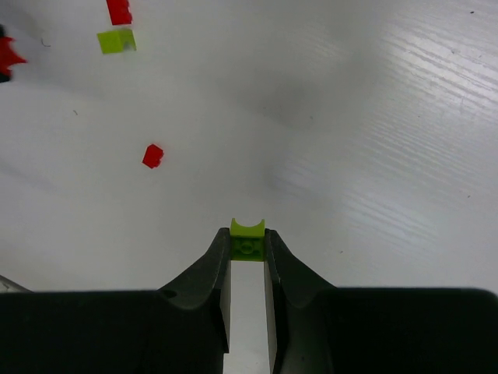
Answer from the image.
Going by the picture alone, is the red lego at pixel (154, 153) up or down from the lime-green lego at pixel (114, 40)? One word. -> down
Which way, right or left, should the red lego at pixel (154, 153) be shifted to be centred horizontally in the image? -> right
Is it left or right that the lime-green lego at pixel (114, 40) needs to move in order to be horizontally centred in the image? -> right
